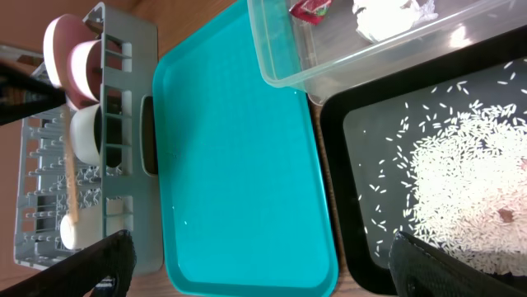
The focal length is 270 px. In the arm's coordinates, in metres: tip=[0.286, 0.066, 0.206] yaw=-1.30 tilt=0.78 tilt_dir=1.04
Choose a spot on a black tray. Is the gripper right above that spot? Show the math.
Black tray: at (502, 49)
Where the gripper would land: (382, 200)
Gap right in the picture: about 0.095 m
Gap up in the picture: about 0.122 m
Picture right, in the arm's axes = (cos(yaw), sin(yaw)) = (cos(-1.30), sin(-1.30)) = (0.267, -0.964)
Picture up, in the arm's axes = (-sin(yaw), cos(yaw)) = (0.964, 0.267)
Move = gap right * picture right + gap up * picture up = 0.095 * (0.267, -0.964) + 0.122 * (0.964, 0.267) = (0.143, -0.059) m
New position = tip + move = (0.286, 0.066) + (0.143, -0.059) = (0.429, 0.007) m
Length of the move = sqrt(0.143^2 + (-0.059)^2) = 0.155 m
Lined up (within 0.02 m)? 0.155 >= 0.02, so no
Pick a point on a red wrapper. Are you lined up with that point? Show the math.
Red wrapper: at (314, 15)
Where the gripper would land: (382, 200)
Gap right in the picture: about -0.061 m
Gap up in the picture: about 0.207 m
Picture right, in the arm's axes = (cos(yaw), sin(yaw)) = (cos(-1.30), sin(-1.30)) = (0.267, -0.964)
Picture up, in the arm's axes = (-sin(yaw), cos(yaw)) = (0.964, 0.267)
Move = gap right * picture right + gap up * picture up = -0.061 * (0.267, -0.964) + 0.207 * (0.964, 0.267) = (0.183, 0.114) m
New position = tip + move = (0.286, 0.066) + (0.183, 0.114) = (0.469, 0.180) m
Length of the move = sqrt(0.183^2 + 0.114^2) = 0.216 m
Lined up (within 0.02 m)? 0.216 >= 0.02, so no
